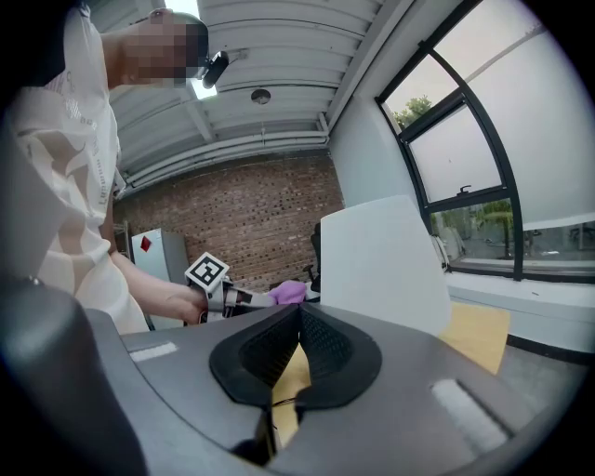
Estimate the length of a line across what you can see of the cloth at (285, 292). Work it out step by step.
Physical size ≈ 8.5 cm
Endpoints: (269, 293), (306, 291)
Size in the image = √((306 - 269)² + (293 - 291)²) = 37 px
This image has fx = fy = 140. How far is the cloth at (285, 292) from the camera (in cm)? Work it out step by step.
Distance = focal length × physical size / size in the image = 140 × 8.5 / 37 = 32.2 cm
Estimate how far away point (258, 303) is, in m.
0.257
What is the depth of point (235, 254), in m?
1.976
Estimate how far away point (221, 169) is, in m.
1.981
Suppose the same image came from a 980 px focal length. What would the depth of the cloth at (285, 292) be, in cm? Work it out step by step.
Distance = focal length × physical size / size in the image = 980 × 8.5 / 37 = 225.1 cm
